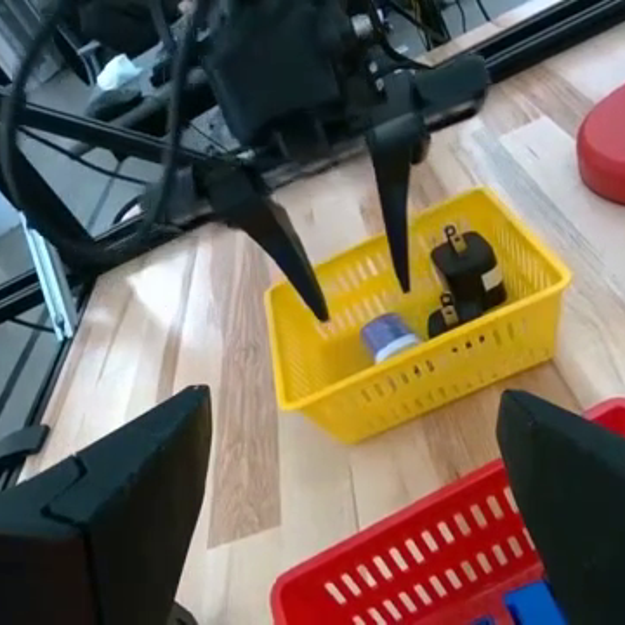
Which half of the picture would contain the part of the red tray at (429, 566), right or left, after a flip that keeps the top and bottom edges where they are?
left
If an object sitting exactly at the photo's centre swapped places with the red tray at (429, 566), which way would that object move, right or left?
right
